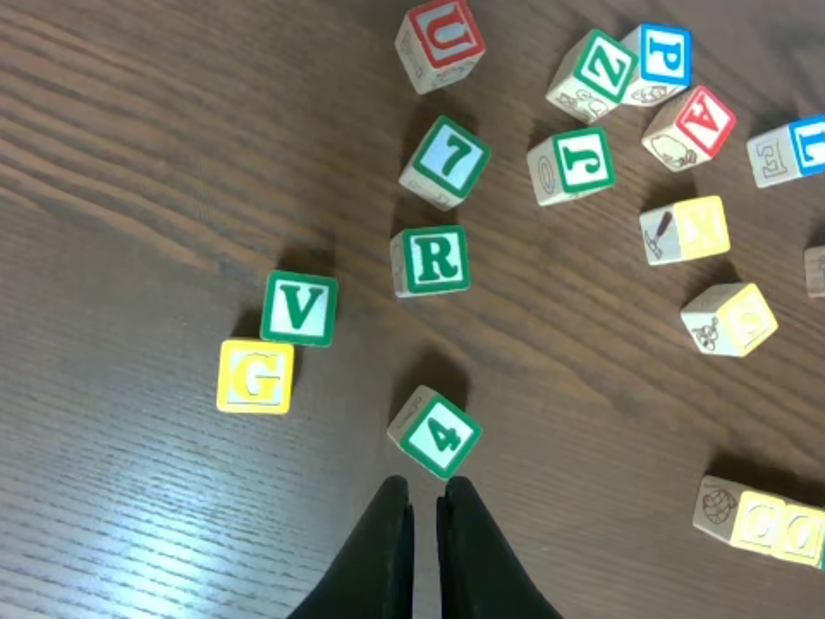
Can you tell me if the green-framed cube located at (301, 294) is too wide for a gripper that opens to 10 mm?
yes
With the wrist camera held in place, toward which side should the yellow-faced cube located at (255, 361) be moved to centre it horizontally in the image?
right
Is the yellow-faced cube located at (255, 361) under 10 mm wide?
no
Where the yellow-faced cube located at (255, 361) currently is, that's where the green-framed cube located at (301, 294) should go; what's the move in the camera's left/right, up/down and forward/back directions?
left by 19 mm, down by 29 mm and back by 5 mm
